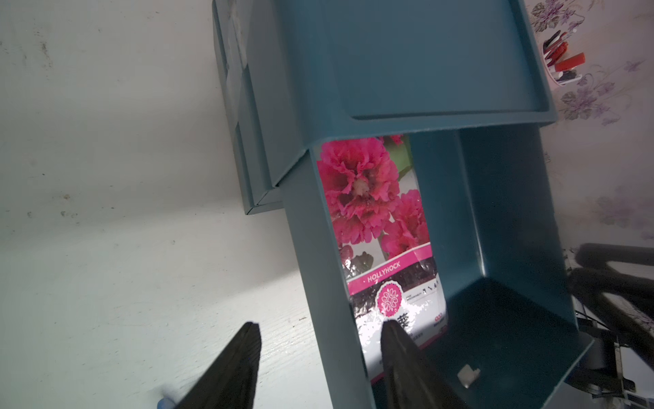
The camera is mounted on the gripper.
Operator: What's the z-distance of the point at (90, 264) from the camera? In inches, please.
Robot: Roughly 8.5 in
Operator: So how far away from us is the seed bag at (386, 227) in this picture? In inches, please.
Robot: Roughly 6.7 in
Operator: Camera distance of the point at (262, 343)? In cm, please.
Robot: Roughly 26.6 cm
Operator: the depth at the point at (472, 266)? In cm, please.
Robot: Roughly 23.3 cm
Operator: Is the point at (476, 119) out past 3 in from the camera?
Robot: Yes
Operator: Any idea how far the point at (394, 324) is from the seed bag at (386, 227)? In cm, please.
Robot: Roughly 8.8 cm
